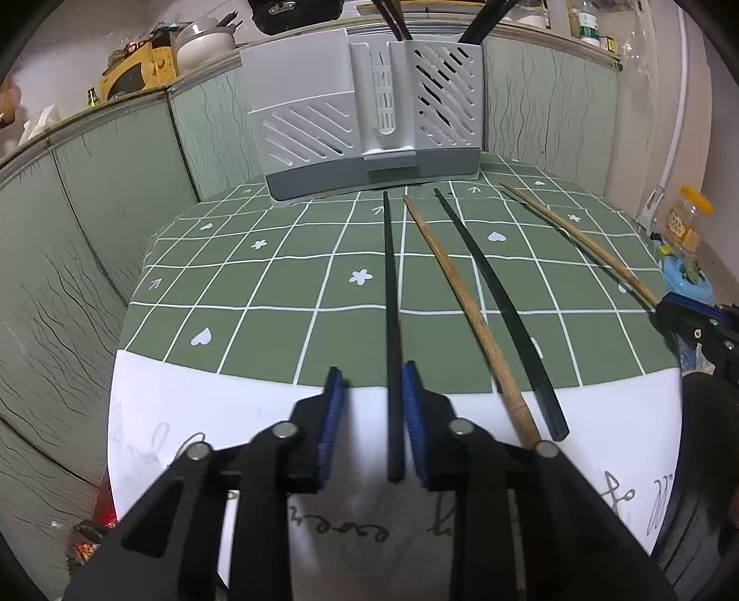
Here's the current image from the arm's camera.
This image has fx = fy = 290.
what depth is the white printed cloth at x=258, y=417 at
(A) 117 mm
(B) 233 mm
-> A
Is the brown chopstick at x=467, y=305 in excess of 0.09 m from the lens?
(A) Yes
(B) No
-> A
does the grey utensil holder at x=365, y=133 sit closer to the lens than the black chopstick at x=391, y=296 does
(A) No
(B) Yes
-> A
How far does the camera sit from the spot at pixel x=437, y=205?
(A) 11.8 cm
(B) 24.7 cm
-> B
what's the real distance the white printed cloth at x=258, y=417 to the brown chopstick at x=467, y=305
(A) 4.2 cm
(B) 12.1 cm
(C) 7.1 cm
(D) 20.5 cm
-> B
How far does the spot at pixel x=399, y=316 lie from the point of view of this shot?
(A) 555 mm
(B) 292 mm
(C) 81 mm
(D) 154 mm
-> D
